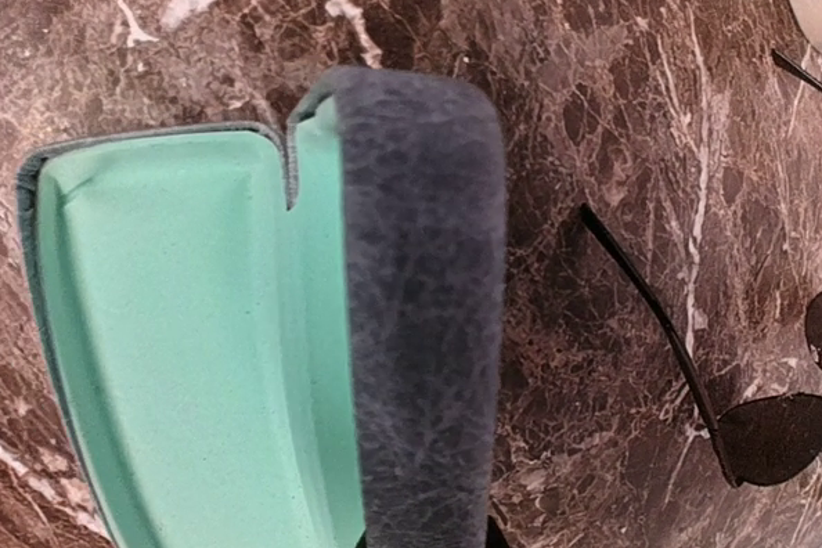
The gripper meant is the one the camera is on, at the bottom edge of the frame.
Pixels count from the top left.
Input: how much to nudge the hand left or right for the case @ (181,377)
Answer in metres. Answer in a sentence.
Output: The lateral shift required before the jaws line up with the case @ (181,377) is 0.069 meters left.
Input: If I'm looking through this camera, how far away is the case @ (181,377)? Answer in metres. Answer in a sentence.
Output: The camera's distance to the case @ (181,377) comes out to 0.118 meters.
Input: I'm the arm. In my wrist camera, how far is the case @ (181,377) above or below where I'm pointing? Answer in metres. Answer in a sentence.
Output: From the hand camera's perspective, the case @ (181,377) is offset from the gripper centerline by 0.015 meters up.
